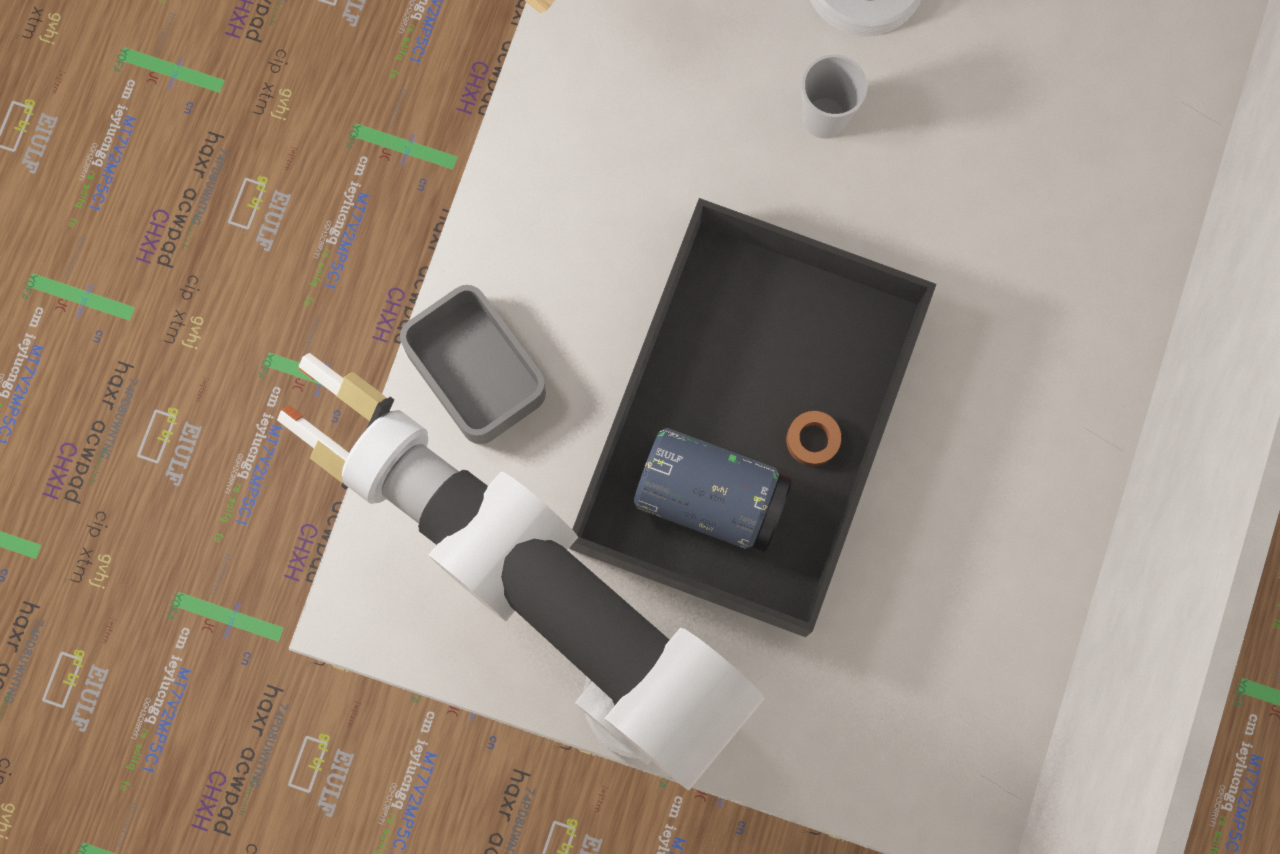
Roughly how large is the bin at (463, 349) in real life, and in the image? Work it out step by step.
Physical size ≈ 15.3 cm
Edge pixels: (431, 305), (515, 422)
Apparent size = √((515 - 431)² + (422 - 305)²) = 144 px
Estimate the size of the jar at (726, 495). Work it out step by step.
Physical size ≈ 14.4 cm
Edge pixels: (645, 465), (780, 515)
Apparent size = √((780 - 645)² + (515 - 465)²) = 144 px
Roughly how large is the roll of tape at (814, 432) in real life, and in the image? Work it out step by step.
Physical size ≈ 5.6 cm
Edge pixels: (814, 411), (814, 465)
Apparent size = 465 - 411 = 54 px
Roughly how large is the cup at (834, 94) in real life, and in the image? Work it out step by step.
Physical size ≈ 8.6 cm
Edge pixels: (834, 54), (834, 136)
Apparent size = 136 - 54 = 82 px
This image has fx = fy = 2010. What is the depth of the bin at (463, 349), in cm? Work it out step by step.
Depth = focal length × physical size / apparent size = 2010 × 15.3 / 144 = 213.6 cm
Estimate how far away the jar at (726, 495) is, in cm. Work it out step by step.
Depth = focal length × physical size / apparent size = 2010 × 14.4 / 144 = 201.0 cm
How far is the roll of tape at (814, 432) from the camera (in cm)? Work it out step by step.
Depth = focal length × physical size / apparent size = 2010 × 5.6 / 54 = 208.4 cm
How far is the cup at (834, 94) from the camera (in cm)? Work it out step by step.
Depth = focal length × physical size / apparent size = 2010 × 8.6 / 82 = 210.8 cm
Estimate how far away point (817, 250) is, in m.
2.072
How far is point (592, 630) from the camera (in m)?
1.701
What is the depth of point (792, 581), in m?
2.072
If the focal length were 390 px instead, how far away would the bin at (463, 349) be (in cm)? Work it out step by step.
Depth = focal length × physical size / apparent size = 390 × 15.3 / 144 = 41.4 cm
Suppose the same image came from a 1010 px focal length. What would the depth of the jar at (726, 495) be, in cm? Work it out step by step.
Depth = focal length × physical size / apparent size = 1010 × 14.4 / 144 = 101.0 cm
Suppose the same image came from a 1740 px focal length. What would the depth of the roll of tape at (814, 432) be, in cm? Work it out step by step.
Depth = focal length × physical size / apparent size = 1740 × 5.6 / 54 = 180.4 cm
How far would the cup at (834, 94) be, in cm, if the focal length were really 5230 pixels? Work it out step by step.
Depth = focal length × physical size / apparent size = 5230 × 8.6 / 82 = 548.5 cm
